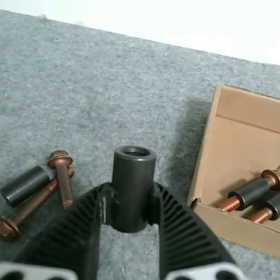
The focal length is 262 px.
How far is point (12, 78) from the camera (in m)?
0.314
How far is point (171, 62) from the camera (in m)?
0.384
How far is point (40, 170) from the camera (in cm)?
21.3
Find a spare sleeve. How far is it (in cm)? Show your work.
Pixel: (24, 185)
Edge pixels: (19, 176), (31, 194)
Size in the image = sqrt((31 - 19)^2 + (194 - 176)^2) = 22 px
Actual size ≈ 1.8 cm
Depth = focal length * actual size / size in the image = 262 * 1.8 / 22 = 21.4 cm
